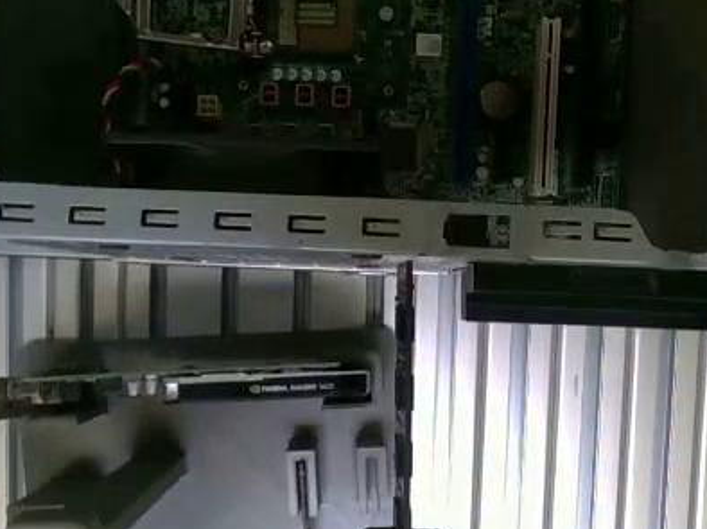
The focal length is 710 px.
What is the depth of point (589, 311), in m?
0.243
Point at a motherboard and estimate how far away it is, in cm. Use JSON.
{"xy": [420, 45], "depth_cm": 36.0}
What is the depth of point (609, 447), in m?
0.384
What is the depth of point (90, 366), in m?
0.381
